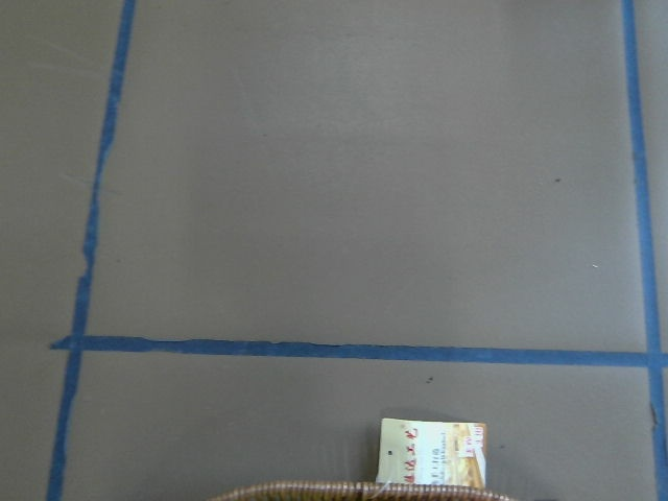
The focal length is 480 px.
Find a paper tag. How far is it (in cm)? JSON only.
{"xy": [430, 453], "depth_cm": 31.2}
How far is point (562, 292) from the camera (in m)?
0.346
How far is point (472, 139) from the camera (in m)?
0.366
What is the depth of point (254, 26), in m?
0.378
